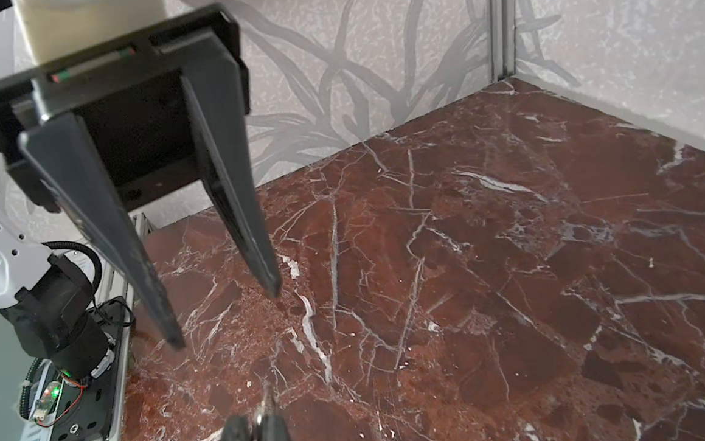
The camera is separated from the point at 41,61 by 12.3 cm.
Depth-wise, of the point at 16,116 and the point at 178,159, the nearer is the point at 16,116.
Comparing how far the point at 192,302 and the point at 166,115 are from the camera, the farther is the point at 192,302.
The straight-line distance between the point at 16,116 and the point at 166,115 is 5.2 cm.
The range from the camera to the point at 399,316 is 46.3 cm.
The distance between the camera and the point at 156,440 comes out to 39.5 cm.
